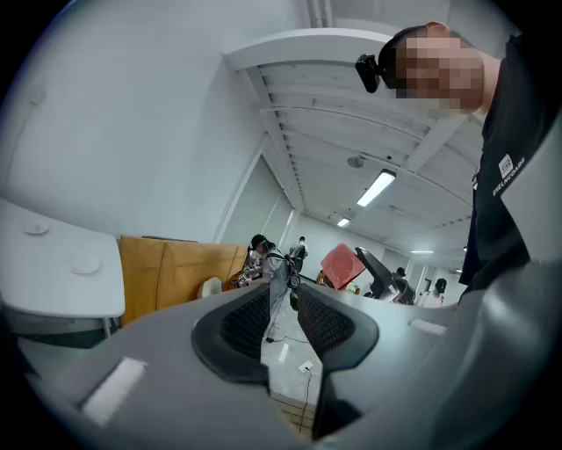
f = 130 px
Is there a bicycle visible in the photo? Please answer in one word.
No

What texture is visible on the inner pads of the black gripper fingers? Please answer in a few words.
A fine textured grid

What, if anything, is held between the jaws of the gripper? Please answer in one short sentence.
The gripper is not holding anything between its jaws.

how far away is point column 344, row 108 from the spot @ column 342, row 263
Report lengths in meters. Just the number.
1.72

